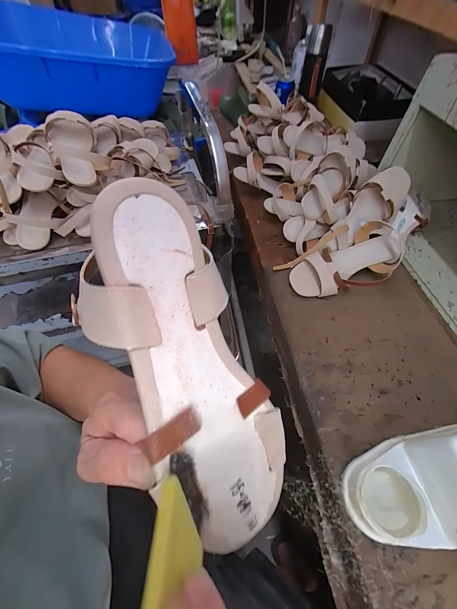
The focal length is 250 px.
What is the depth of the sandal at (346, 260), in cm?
48.4
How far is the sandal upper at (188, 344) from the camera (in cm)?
14.0
